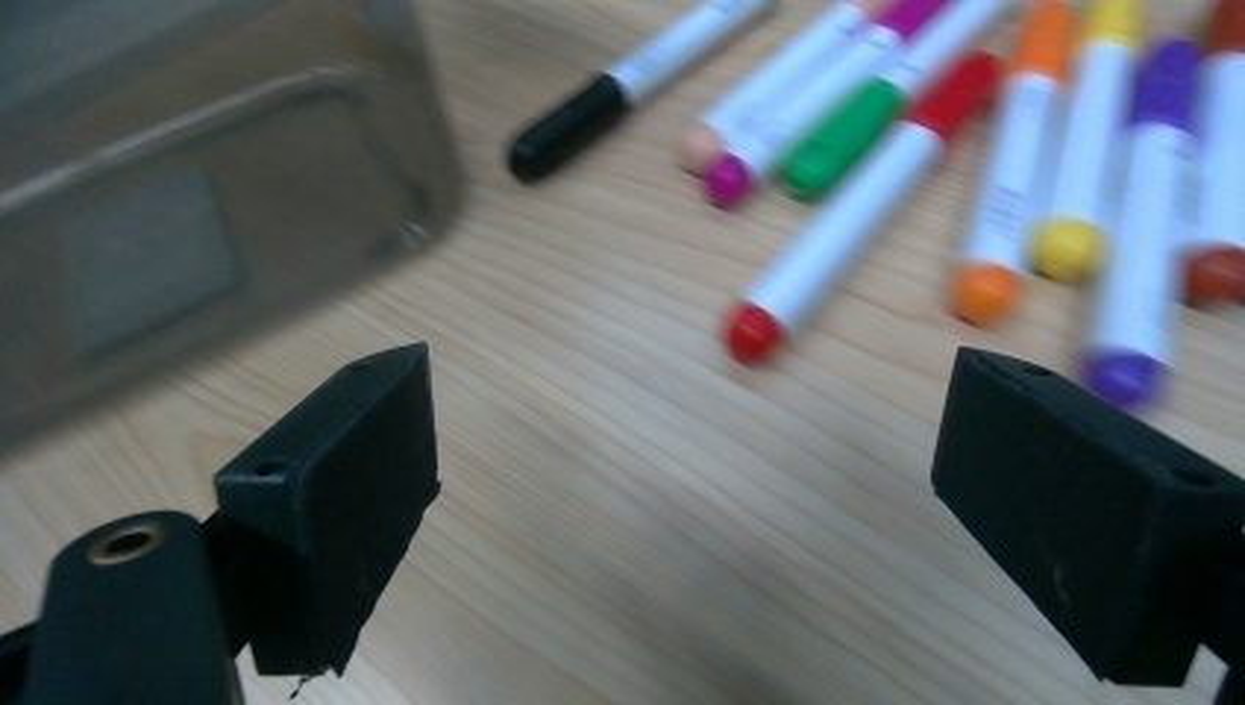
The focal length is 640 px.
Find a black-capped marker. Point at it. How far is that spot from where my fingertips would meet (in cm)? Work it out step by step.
Where the fingertips would meet: at (672, 389), depth ≈ 11.2 cm
Black-capped marker: at (582, 110), depth ≈ 20.8 cm
Forward = object depth - fingertip depth = 20.8 - 11.2 = 9.6 cm
Right of the fingertips ≈ -2.1 cm
Down from the fingertips ≈ -8.5 cm
Distance = √(forward² + right² + down²) = √(9.6² + (-2.1)² + (-8.5)²) = 13.0 cm
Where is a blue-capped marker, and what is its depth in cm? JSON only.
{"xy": [1137, 286], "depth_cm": 14.5}
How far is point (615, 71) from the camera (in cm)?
21.6
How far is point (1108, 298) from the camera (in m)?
0.146
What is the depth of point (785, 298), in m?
0.156
